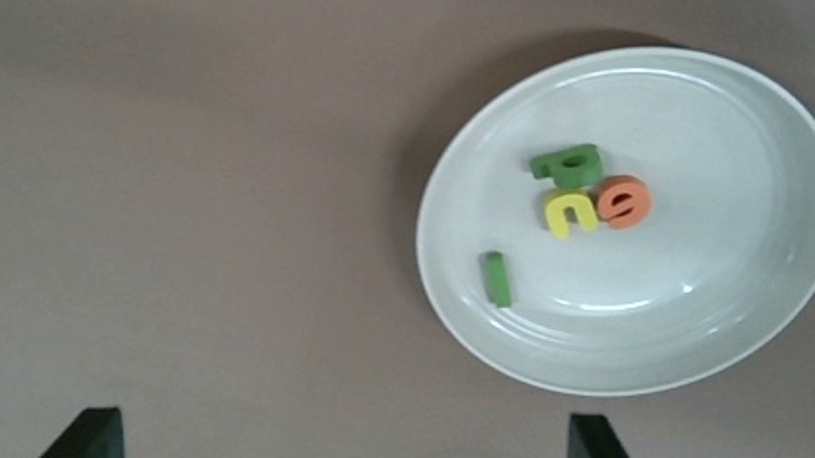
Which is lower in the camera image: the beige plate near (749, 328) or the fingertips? The fingertips
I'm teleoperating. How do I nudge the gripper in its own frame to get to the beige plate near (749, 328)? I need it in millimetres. Right: 191 millimetres, down: 55 millimetres, forward: 215 millimetres
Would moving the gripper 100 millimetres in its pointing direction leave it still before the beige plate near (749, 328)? Yep
